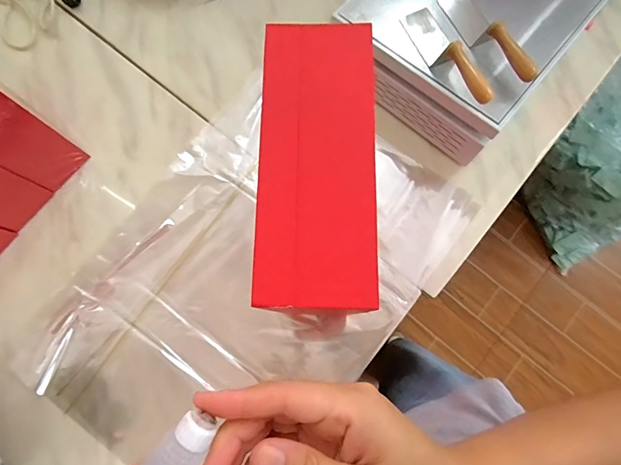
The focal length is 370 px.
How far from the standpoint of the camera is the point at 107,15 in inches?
29.79

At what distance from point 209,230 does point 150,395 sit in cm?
27.6

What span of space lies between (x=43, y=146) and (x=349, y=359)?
59.3cm

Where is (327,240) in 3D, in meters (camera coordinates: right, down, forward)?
(0.013, 0.006, 0.279)

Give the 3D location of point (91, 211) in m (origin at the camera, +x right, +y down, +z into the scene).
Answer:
(-0.389, -0.037, 0.658)

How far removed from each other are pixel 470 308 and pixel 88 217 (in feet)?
3.892

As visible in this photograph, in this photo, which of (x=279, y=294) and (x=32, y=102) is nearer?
(x=279, y=294)

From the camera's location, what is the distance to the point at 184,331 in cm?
60.3

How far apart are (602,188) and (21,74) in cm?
146.7

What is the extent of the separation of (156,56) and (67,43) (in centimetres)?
18.9

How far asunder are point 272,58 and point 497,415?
1.459 ft

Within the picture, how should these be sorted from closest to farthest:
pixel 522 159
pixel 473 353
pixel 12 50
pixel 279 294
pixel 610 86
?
pixel 279 294
pixel 522 159
pixel 12 50
pixel 610 86
pixel 473 353

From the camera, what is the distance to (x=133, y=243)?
646 millimetres

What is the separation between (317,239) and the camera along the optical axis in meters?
0.280

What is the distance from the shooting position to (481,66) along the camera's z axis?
1.843 ft

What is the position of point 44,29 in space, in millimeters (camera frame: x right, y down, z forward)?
(-535, -408, 745)

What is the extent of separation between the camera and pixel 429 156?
66.2 centimetres

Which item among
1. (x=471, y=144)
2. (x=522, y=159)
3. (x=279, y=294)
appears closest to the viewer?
(x=279, y=294)

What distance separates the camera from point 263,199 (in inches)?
11.10

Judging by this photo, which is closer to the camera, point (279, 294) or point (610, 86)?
point (279, 294)

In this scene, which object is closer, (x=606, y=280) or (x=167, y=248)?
(x=167, y=248)

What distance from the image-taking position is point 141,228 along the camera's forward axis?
0.653 metres

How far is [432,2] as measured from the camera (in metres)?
0.577
